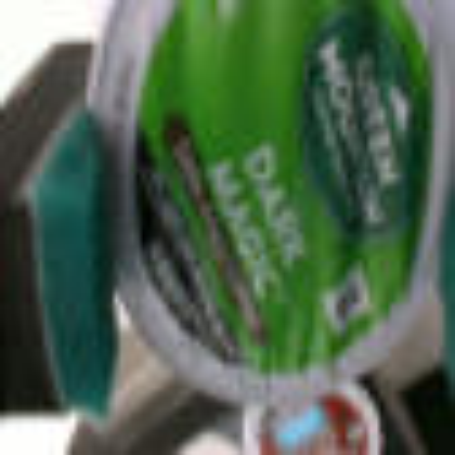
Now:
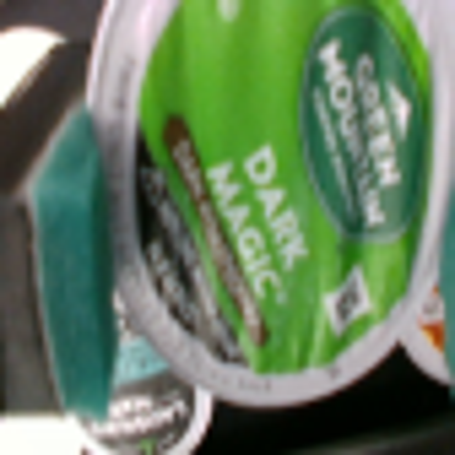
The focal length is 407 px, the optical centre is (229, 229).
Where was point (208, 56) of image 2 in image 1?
moved
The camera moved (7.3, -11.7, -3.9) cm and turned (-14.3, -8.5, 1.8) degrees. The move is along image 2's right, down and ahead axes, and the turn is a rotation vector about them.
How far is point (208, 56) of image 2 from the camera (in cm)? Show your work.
Same point in image 1: it moved, so can't triangulate
Estimated depth ~ 8.6 cm
